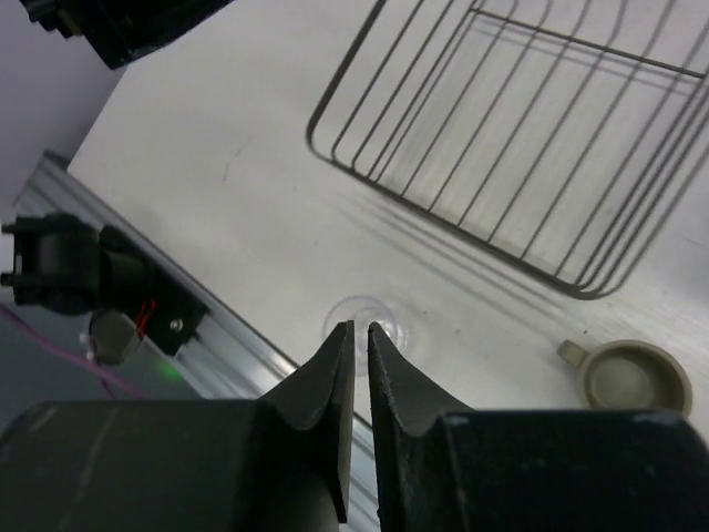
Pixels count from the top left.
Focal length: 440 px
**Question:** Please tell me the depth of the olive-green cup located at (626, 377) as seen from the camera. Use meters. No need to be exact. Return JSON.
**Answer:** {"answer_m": 0.33}

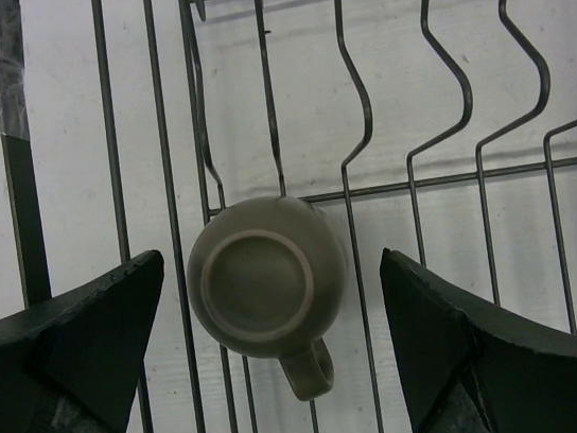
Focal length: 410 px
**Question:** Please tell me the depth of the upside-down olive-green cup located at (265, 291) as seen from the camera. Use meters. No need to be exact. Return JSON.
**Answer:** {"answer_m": 0.15}

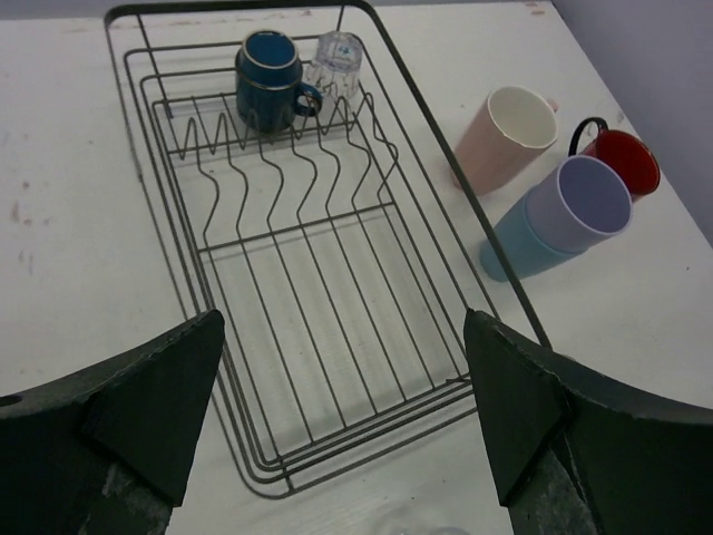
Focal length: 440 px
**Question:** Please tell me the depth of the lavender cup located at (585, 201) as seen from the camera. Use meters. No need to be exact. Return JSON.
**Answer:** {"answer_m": 0.41}

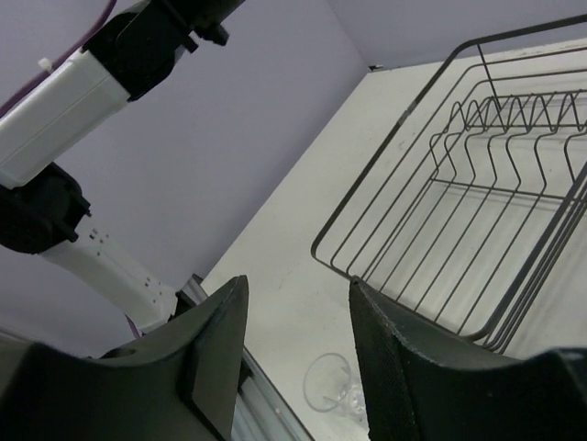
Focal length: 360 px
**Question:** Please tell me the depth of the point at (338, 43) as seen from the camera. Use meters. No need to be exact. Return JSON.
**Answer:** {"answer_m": 0.94}

